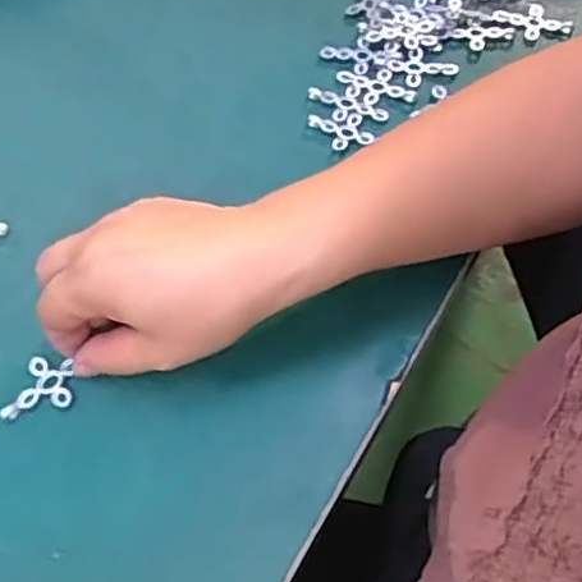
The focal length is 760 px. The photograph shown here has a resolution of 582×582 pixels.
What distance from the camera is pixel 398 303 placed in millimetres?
378

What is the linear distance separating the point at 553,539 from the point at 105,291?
19.2 cm

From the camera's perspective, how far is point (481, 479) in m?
0.299

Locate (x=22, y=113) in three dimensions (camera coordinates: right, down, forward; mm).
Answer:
(-154, -104, 448)

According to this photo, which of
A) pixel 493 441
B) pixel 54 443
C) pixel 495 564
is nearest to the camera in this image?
pixel 495 564

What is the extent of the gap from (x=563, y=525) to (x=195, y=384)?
0.190 meters

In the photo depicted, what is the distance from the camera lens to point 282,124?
17.38 inches

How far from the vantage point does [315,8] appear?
0.478 meters

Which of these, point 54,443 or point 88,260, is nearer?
point 88,260

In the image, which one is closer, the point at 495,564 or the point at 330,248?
the point at 495,564

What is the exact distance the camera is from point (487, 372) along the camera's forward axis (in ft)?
3.623

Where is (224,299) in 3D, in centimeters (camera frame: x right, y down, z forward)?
(-2.6, 0.3, 32.1)

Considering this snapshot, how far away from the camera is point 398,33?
452mm

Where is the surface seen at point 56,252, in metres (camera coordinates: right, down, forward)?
(-0.103, -0.018, 0.351)

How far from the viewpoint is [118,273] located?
1.043ft

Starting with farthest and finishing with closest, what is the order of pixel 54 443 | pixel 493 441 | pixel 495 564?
pixel 54 443
pixel 493 441
pixel 495 564

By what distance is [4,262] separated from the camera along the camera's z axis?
0.408 meters

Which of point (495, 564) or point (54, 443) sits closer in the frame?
point (495, 564)

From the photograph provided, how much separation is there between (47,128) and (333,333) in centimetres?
20.5

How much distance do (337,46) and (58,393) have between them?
253mm

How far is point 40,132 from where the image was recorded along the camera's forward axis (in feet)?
1.446

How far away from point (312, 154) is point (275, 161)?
0.021m

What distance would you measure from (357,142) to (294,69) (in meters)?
0.072
